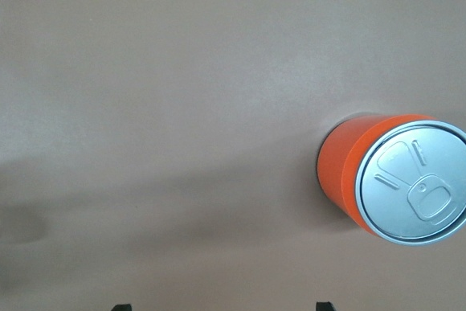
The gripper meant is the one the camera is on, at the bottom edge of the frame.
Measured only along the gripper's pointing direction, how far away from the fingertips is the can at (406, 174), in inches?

Around 9 in to go.

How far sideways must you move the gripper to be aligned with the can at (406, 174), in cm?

Approximately 22 cm to the right.

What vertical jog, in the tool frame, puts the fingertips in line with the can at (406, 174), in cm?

Shift 6 cm up.

